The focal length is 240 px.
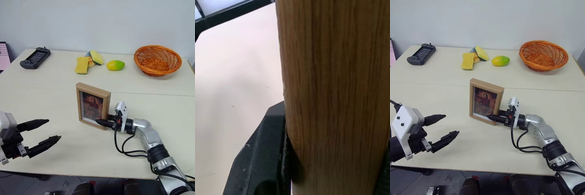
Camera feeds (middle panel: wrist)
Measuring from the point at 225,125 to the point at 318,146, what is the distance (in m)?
0.186

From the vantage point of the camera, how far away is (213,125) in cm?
24.2

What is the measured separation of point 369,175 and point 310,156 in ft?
0.061

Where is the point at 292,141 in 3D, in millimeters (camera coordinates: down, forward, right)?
(12, 66, 0)

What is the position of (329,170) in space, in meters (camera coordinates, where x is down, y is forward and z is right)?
(0.021, 0.068, 0.011)

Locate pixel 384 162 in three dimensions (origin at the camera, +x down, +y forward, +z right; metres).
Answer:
(0.018, 0.065, 0.025)

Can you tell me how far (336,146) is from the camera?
62mm

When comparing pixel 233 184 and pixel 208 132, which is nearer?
pixel 233 184

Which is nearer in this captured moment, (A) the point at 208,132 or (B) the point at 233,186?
(B) the point at 233,186

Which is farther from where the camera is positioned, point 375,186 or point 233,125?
point 233,125

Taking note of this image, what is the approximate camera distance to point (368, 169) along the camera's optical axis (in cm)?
6.7

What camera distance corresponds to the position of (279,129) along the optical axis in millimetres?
70

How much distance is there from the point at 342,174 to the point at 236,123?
17.6cm

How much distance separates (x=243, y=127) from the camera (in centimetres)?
22.0

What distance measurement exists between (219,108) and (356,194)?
0.709 feet

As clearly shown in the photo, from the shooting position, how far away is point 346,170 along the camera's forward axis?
0.220 ft

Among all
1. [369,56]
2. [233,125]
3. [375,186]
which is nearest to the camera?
[369,56]

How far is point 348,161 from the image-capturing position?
0.213ft

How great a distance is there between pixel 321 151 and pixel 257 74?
24.3cm

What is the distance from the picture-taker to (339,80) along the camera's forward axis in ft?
0.175

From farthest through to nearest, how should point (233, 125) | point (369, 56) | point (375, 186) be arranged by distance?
point (233, 125), point (375, 186), point (369, 56)

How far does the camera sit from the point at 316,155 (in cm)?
6.5
